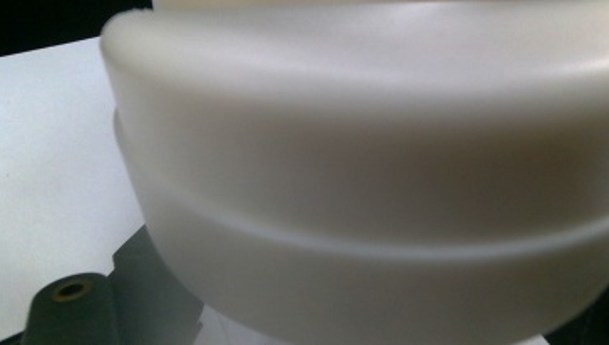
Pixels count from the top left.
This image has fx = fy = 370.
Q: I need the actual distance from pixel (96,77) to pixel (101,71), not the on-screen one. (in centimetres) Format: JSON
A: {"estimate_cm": 1.3}
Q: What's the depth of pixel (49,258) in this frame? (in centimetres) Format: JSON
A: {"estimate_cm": 16.1}
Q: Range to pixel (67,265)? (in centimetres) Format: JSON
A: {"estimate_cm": 15.9}
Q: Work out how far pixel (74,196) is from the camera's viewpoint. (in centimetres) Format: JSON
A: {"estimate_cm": 19.5}
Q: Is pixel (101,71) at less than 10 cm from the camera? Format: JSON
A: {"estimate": false}
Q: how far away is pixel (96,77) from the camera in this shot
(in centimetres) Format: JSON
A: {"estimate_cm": 31.9}
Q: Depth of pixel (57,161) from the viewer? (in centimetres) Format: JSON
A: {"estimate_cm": 22.0}
